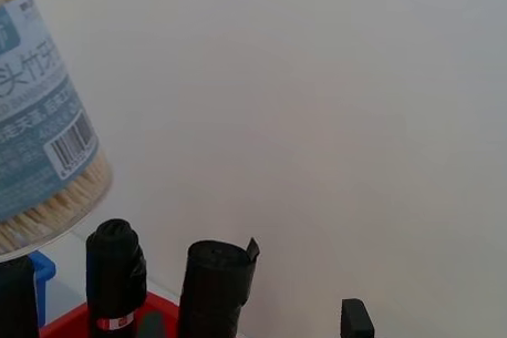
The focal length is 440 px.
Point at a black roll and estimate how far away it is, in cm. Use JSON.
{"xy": [220, 268], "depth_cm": 29.1}
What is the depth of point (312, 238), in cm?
39.7
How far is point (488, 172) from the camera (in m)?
0.307
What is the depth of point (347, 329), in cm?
15.3
